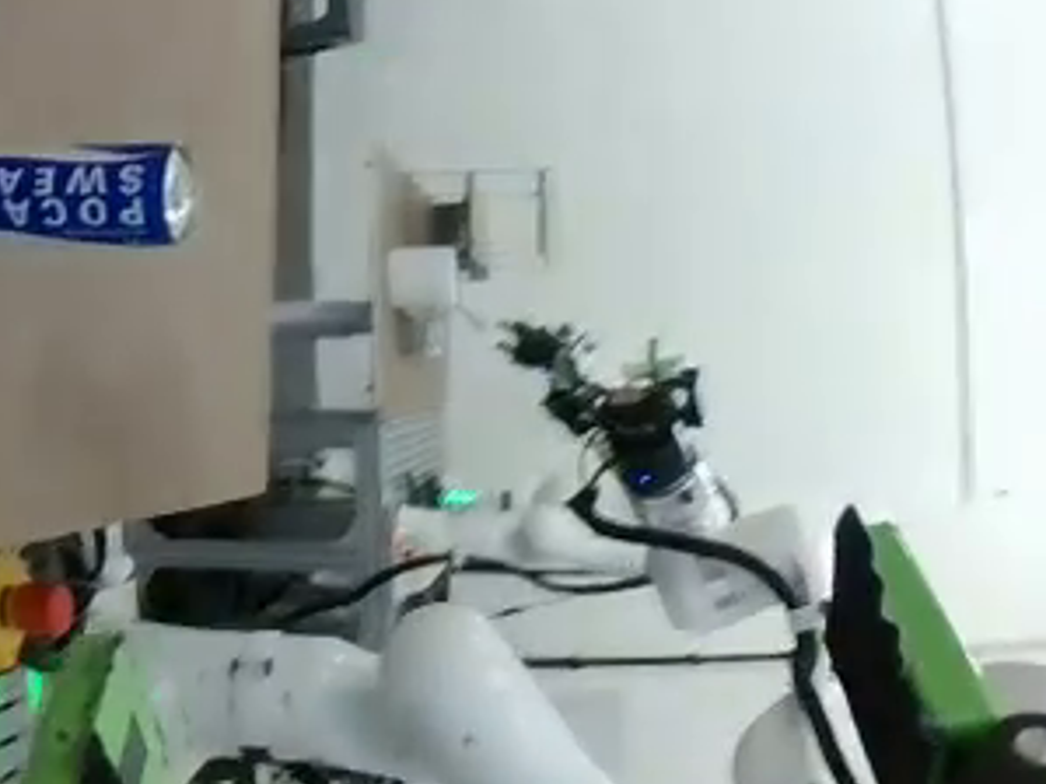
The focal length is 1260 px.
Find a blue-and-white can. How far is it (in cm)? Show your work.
Position in the image: (99, 194)
Edge pixels: (64, 152), (64, 239)
Apparent span = 239 - 152 = 87 px
Real span: about 4.4 cm
Depth = focal length * real span / apparent span = 1260 * 4.4 / 87 = 63.7 cm
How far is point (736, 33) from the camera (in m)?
4.816
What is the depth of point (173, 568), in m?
3.238
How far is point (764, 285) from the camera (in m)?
4.734
